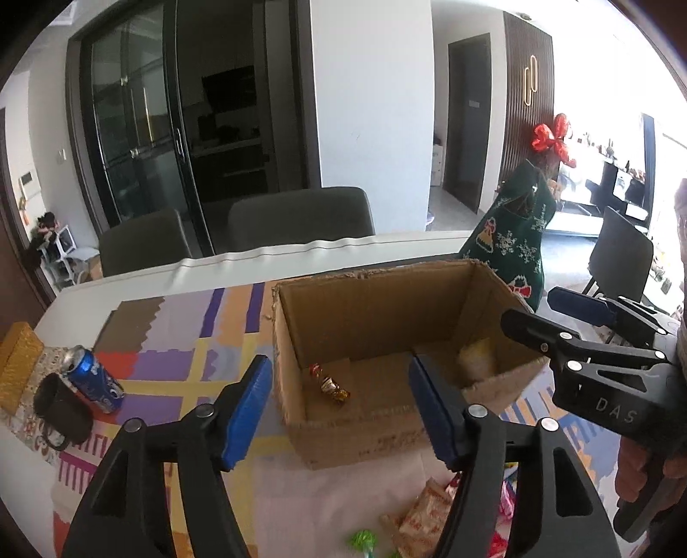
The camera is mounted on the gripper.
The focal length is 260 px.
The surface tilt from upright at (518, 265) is 19 degrees.
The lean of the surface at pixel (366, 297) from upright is 1 degree.
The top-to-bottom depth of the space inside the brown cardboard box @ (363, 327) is 0.141 meters.
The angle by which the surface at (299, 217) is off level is 63 degrees.
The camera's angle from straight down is 54 degrees.
